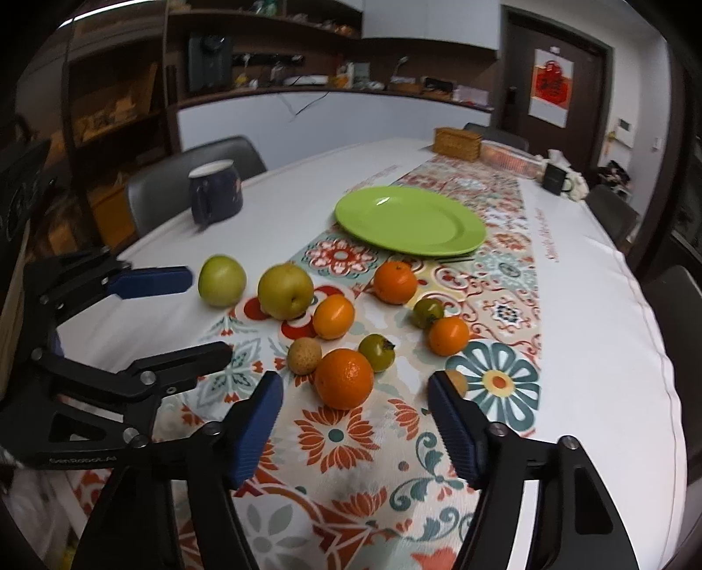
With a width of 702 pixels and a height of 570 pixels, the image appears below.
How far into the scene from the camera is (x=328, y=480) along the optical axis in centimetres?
14.3

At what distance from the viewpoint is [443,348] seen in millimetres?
203

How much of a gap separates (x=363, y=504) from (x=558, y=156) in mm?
1198

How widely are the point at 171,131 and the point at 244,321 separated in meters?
1.021

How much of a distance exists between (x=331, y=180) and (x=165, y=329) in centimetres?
44.2

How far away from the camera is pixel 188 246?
1.102 feet

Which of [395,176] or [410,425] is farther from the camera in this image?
[395,176]

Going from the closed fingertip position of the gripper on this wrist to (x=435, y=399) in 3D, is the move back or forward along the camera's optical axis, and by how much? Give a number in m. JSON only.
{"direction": "back", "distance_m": 0.022}

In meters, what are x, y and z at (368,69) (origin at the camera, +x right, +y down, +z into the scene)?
(0.120, -2.047, 1.723)

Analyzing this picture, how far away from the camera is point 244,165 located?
57.3 centimetres

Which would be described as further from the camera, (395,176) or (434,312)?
(395,176)

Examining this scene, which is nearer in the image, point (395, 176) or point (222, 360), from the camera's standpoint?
point (222, 360)

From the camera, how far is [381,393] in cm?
19.1

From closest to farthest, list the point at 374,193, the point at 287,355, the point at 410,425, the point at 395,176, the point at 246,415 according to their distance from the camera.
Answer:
the point at 246,415 < the point at 410,425 < the point at 287,355 < the point at 374,193 < the point at 395,176

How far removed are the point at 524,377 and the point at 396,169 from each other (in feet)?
1.906

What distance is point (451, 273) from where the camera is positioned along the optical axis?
30.1 centimetres

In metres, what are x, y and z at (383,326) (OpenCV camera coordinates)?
(0.025, 0.022, 0.240)

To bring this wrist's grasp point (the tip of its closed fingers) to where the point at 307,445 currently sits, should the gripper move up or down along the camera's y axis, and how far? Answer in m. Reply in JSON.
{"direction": "down", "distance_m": 0.059}

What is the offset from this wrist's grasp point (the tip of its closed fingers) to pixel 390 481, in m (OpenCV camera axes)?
(0.021, 0.077, 0.014)

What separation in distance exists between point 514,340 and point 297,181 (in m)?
0.504

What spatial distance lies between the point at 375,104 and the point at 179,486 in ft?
7.521

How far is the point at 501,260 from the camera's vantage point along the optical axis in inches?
13.07

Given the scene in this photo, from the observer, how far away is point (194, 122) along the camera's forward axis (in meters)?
0.716

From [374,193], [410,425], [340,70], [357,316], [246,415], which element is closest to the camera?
[246,415]

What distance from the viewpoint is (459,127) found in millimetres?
1552

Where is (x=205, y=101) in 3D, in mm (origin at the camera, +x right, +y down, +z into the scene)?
(-574, -766, 701)

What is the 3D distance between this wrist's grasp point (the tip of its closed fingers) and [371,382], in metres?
0.043
